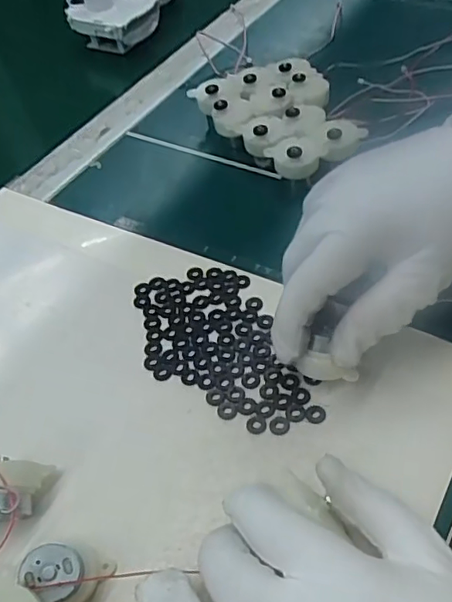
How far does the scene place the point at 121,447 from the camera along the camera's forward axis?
28.1cm

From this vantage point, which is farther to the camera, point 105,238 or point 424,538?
point 105,238

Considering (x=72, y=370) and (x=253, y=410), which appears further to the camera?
(x=72, y=370)

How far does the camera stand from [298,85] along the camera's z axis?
445 millimetres

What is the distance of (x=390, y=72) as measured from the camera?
0.48m

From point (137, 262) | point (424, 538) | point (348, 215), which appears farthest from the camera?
point (137, 262)

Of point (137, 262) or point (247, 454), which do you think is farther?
point (137, 262)

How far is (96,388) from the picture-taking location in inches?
12.16

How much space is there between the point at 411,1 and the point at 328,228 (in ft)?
1.46

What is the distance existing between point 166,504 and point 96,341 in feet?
0.38

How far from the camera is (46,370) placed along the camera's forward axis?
32.1 centimetres

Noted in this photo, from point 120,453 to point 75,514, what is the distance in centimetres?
3.7

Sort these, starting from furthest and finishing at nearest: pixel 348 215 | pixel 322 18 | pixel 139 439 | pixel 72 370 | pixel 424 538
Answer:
pixel 322 18 > pixel 72 370 > pixel 139 439 > pixel 348 215 > pixel 424 538

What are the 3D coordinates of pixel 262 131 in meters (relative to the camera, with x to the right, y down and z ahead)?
(0.029, -0.117, 0.408)

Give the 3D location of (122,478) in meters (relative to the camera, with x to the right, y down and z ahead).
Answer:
(-0.053, 0.093, 0.269)

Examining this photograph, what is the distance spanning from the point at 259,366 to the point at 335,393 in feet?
0.15

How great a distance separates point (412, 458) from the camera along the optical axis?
0.25 metres

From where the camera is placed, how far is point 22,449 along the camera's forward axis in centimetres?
28.7

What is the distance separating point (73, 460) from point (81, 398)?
0.04 metres

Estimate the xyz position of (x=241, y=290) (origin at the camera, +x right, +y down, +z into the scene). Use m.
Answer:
(0.011, -0.003, 0.344)

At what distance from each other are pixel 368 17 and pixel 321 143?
25.8 cm

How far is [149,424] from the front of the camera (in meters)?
0.29

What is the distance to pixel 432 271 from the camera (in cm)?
25.1
